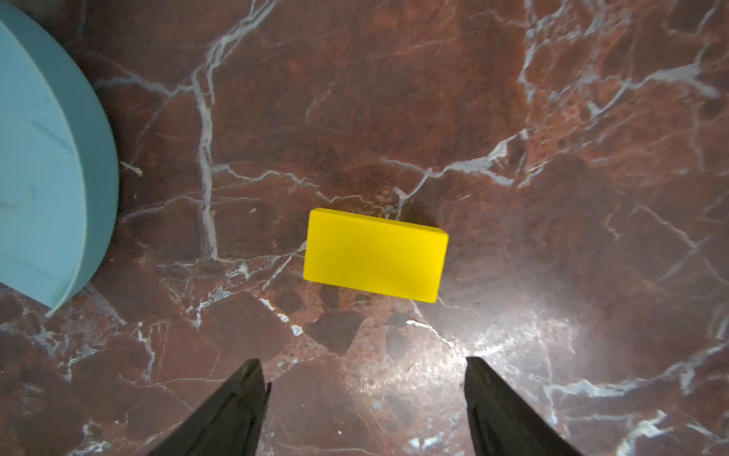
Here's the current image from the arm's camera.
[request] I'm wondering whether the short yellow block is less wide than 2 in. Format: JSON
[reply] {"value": true}
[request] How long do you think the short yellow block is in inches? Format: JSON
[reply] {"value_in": 2.4}
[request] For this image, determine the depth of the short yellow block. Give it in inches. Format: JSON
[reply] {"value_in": 4.4}
